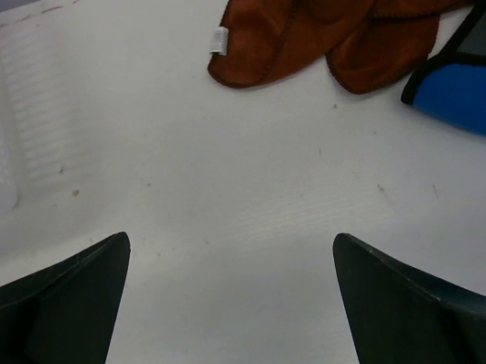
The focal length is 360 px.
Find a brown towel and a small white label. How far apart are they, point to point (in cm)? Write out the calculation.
Brown towel: at (285, 20), depth ≈ 31.7 cm
Small white label: at (221, 34), depth ≈ 32.2 cm
Gap across the image ≈ 5.7 cm
Depth gap = 32.2 − 31.7 = 0.5 cm
Total distance = √(gap across the image² + depth gap²) = √(5.7² + 0.5²) = 5.7 cm
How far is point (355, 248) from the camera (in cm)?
12.6
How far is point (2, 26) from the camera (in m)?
0.365
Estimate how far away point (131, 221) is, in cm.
32.4
